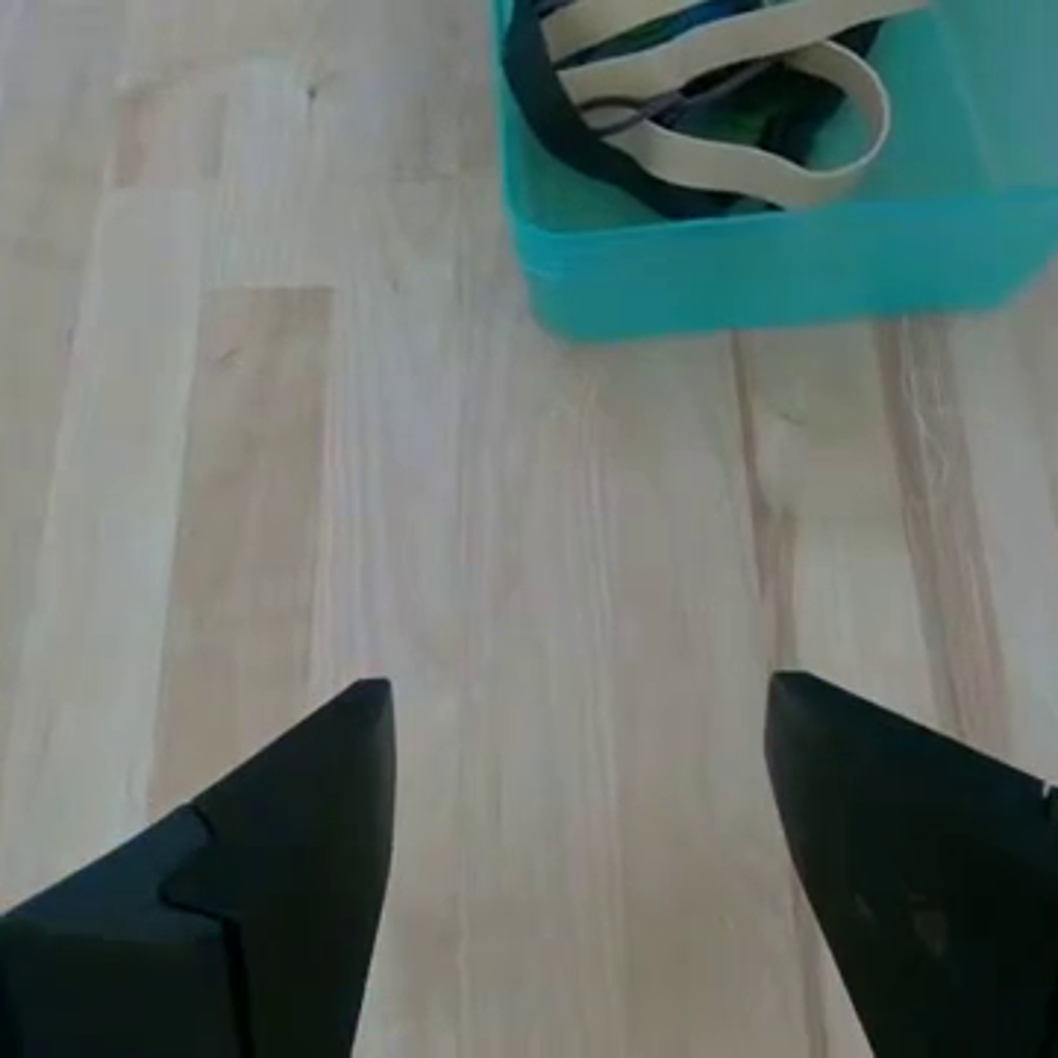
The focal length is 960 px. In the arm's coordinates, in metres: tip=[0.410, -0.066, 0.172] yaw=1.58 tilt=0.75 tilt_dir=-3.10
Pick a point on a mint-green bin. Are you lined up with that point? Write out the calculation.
Mint-green bin: pixel (1024, 145)
Where the gripper would land, going straight down: (545, 845)
Gap right in the picture ≈ 0.169 m
Gap up in the picture ≈ 0.223 m
Picture right, in the arm's axes = (cos(yaw), sin(yaw)) = (cos(1.58), sin(1.58)) = (-0.009, 1.000)
Picture up, in the arm's axes = (-sin(yaw), cos(yaw)) = (-1.000, -0.009)
Move = gap right * picture right + gap up * picture up = 0.169 * (-0.009, 1.000) + 0.223 * (-1.000, -0.009) = (-0.225, 0.167) m
Target = tip + move = (0.410, -0.066) + (-0.225, 0.167) = (0.185, 0.101) m
Length of the move = sqrt((-0.225)^2 + 0.167^2) = 0.280 m
Lined up (within 0.02 m)? 0.280 >= 0.02, so no
